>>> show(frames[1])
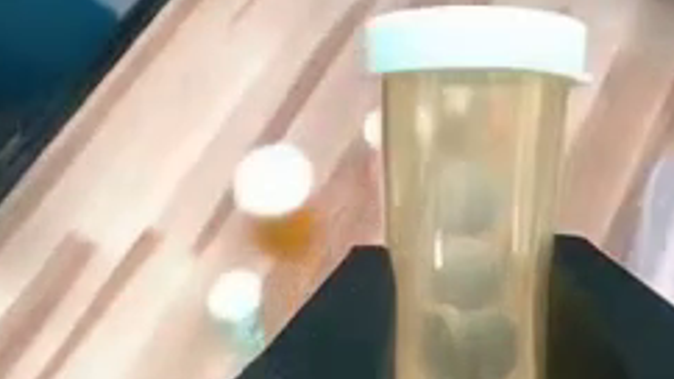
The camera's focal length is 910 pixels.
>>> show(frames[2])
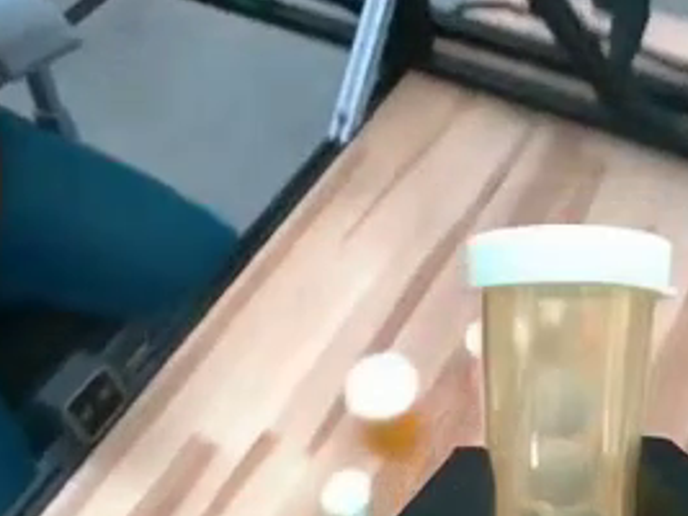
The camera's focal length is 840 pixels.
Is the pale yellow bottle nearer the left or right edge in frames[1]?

right

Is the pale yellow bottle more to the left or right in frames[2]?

right

